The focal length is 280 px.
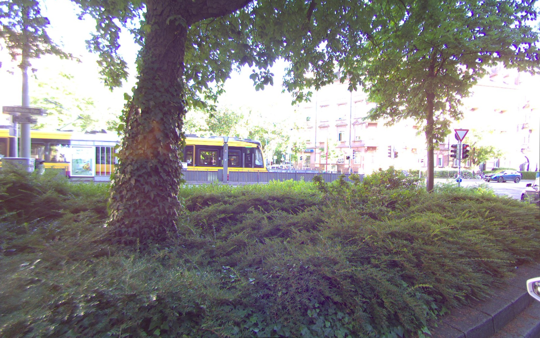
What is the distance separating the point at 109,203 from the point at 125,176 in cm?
37

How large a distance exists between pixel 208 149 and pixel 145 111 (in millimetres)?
18248

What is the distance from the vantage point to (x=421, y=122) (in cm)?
967

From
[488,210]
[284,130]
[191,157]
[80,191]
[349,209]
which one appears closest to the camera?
[349,209]

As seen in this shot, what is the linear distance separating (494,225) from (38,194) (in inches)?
297

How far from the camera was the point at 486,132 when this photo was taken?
141 feet

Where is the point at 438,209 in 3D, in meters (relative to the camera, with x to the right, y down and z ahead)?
(3.22, 0.73, 5.38)

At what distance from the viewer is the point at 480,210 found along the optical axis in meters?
5.10

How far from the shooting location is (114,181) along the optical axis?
10.8 ft

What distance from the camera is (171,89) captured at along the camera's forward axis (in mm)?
3511

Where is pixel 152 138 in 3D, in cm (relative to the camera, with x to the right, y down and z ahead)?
(-144, -38, 335)

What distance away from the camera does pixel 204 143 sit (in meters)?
21.2

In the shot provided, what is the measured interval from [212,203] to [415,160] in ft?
159

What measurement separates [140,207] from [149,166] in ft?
1.56

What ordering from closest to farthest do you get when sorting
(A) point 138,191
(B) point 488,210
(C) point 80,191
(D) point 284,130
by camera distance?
(A) point 138,191
(B) point 488,210
(C) point 80,191
(D) point 284,130

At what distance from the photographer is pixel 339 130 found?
4840cm

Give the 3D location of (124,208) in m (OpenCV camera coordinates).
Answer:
(-1.72, 0.42, 3.24)

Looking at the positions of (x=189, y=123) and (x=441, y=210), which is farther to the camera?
(x=189, y=123)

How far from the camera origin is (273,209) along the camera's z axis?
530cm

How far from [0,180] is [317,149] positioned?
4811 cm

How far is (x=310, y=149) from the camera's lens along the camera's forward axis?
51.4 meters

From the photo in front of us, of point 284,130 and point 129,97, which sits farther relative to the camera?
point 284,130
